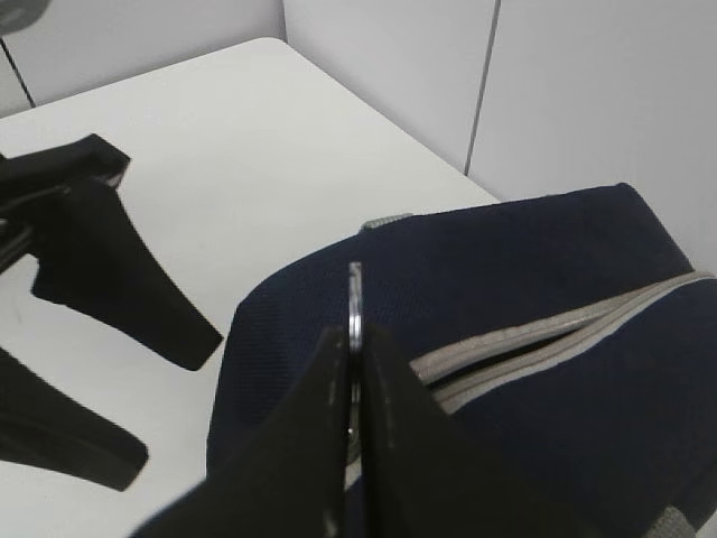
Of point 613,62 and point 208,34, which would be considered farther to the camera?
point 208,34

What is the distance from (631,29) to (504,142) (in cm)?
16.0

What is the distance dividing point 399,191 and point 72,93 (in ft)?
1.470

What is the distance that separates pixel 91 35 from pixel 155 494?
0.563 meters

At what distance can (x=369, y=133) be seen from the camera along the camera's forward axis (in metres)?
0.643

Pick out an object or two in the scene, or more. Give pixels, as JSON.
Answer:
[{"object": "thin metal zipper ring", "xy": [355, 304]}]

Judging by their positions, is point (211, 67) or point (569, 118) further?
point (211, 67)

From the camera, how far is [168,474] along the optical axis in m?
0.366

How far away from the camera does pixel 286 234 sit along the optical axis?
20.68 inches

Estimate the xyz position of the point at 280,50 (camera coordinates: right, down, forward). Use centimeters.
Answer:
(-11.4, -28.1, 78.5)

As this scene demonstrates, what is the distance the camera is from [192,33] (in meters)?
0.754

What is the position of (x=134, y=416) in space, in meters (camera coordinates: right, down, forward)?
(-0.161, 0.119, 0.394)

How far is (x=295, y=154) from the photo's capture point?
0.616 metres

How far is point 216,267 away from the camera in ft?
1.627

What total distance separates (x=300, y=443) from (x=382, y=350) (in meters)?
0.031

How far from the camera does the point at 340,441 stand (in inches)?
3.02

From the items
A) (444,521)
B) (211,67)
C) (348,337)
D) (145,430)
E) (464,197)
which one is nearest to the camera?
(444,521)

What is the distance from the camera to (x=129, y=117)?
2.170ft
